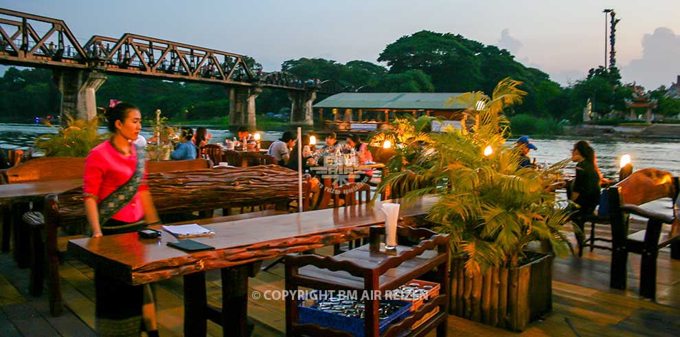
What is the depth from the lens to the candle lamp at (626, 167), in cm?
721.1
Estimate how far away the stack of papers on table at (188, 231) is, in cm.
295.3
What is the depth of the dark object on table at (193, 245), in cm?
262.3
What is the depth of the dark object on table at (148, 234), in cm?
282.0
